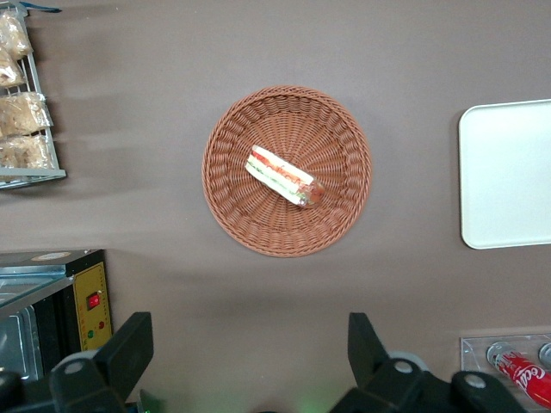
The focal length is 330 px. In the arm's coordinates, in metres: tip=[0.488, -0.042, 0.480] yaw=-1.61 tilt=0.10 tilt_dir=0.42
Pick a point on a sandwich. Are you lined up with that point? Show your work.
Sandwich: pixel (284, 175)
Spot straight below the gripper: (280, 218)
Gap right in the image ≈ 0.010 m
Gap up in the image ≈ 0.078 m
Image right, in the arm's axes = (cos(yaw), sin(yaw)) = (cos(-1.61), sin(-1.61)) = (-0.039, -0.999)
Image up, in the arm's axes = (-sin(yaw), cos(yaw)) = (0.999, -0.039)
Move = gap right × image right + gap up × image up = 0.010 × (-0.039, -0.999) + 0.078 × (0.999, -0.039) = (0.078, -0.013) m
New position = tip + move = (0.488, -0.042) + (0.078, -0.013) = (0.566, -0.055) m
Length of the move = √(0.078² + (-0.013)²) = 0.079 m
Lined up (within 0.02 m)? 0.079 ≥ 0.02, so no
